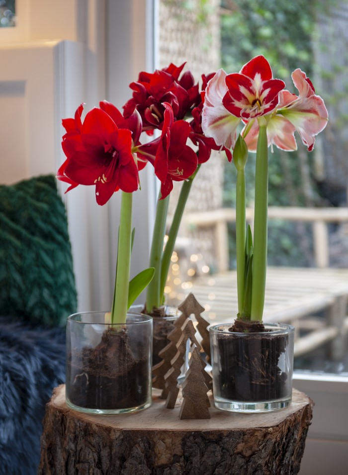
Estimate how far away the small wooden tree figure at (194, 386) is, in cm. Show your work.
Edges: (194, 344), (193, 419)
Physical span ≈ 12.1 cm
Span in the image = √((194 - 193)² + (419 - 344)²) = 75 px
Focal length ≈ 1130 px
Distance from the camera = focal length · physical span / span in the image = 1130 · 12.1 / 75 = 182.3 cm
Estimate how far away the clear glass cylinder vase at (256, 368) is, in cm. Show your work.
Edges: (265, 324), (265, 412)
Physical span ≈ 14.1 cm
Span in the image = 412 - 324 = 88 px
Distance from the camera = focal length · physical span / span in the image = 1130 · 14.1 / 88 = 181.1 cm
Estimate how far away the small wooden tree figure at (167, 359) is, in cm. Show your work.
Edges: (182, 313), (161, 398)
Physical span ≈ 14.9 cm
Span in the image = √((182 - 161)² + (398 - 313)²) = 88 px
Distance from the camera = focal length · physical span / span in the image = 1130 · 14.9 / 88 = 191.3 cm
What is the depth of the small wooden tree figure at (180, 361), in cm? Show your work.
Edges: (194, 329), (165, 407)
Physical span ≈ 13.9 cm
Span in the image = √((194 - 165)² + (407 - 329)²) = 83 px
Distance from the camera = focal length · physical span / span in the image = 1130 · 13.9 / 83 = 189.2 cm
